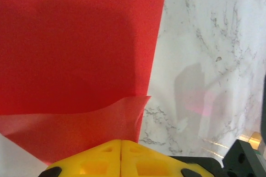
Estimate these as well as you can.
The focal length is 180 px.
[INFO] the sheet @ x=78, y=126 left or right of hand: left
